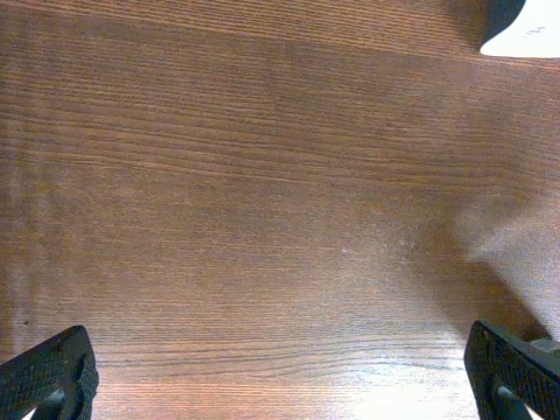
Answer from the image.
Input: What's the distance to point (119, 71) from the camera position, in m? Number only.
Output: 0.27
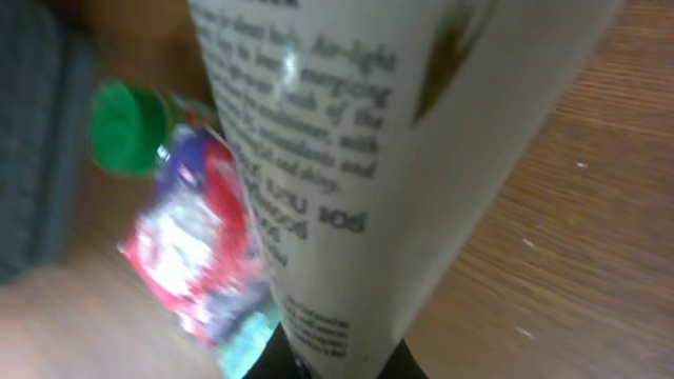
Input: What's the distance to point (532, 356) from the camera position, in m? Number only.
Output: 0.19
